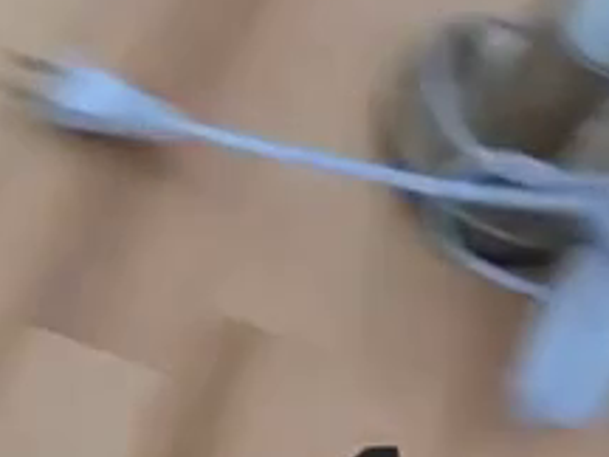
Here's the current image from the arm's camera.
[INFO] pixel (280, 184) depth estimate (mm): 328
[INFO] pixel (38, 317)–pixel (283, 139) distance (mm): 107
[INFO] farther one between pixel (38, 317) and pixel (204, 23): pixel (204, 23)
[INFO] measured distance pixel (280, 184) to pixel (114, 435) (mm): 105
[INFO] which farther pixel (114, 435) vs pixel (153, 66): pixel (153, 66)
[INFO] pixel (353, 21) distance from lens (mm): 375
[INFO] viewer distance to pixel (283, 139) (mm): 338
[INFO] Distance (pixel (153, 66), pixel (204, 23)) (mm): 28
